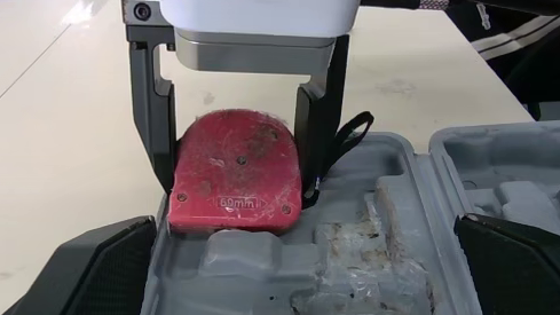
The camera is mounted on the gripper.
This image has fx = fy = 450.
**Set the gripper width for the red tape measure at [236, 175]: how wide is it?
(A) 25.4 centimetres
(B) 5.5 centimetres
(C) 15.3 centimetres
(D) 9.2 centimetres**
B

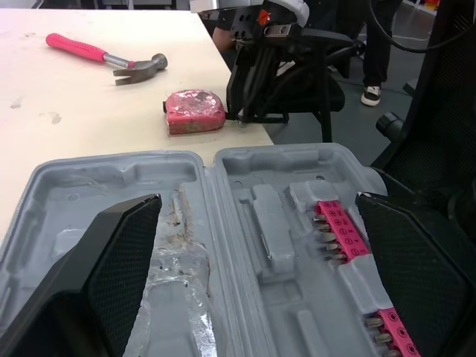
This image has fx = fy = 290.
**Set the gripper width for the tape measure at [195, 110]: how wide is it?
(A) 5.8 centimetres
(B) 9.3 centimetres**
A

